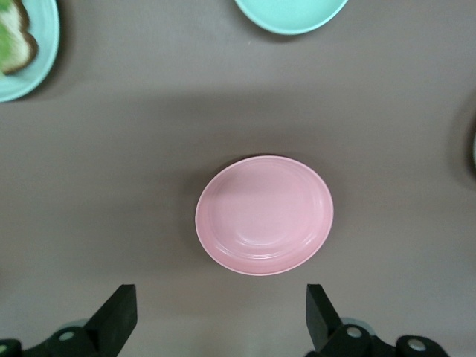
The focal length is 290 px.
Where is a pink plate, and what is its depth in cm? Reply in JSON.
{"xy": [265, 211], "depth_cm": 43.4}
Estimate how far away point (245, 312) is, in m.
0.517
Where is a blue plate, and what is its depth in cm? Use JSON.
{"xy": [17, 85], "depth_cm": 33.3}
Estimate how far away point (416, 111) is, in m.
0.389
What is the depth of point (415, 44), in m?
0.355
